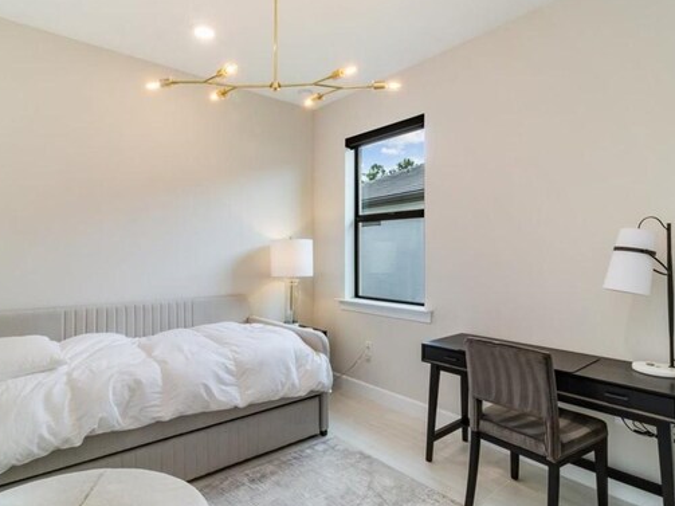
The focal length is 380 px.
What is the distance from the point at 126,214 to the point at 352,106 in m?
2.27

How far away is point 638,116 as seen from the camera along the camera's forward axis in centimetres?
220

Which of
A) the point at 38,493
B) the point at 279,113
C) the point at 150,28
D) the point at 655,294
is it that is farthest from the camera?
the point at 279,113

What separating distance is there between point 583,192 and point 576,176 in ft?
0.34

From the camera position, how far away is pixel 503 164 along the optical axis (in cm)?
271

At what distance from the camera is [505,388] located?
191 cm

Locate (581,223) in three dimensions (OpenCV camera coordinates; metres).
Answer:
(1.40, -0.17, 2.38)

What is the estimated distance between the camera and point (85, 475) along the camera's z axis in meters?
1.30

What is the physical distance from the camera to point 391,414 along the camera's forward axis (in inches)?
127

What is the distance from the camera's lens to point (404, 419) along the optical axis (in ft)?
10.2

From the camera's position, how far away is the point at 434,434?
2.50 metres

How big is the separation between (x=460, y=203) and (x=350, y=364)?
1.83 metres

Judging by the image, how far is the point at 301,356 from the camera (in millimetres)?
2604

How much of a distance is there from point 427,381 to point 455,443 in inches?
19.4

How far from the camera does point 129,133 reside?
291cm

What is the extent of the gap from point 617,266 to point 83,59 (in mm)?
3626

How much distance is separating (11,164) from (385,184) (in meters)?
2.92

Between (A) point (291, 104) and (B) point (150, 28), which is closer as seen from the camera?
(B) point (150, 28)

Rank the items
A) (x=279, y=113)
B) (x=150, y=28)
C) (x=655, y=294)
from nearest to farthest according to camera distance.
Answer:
1. (x=655, y=294)
2. (x=150, y=28)
3. (x=279, y=113)

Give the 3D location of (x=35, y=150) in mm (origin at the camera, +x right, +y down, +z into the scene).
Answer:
(-2097, -707, 2486)

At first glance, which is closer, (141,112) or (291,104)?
(141,112)

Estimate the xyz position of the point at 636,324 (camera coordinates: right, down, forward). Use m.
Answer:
(1.57, 0.38, 2.20)
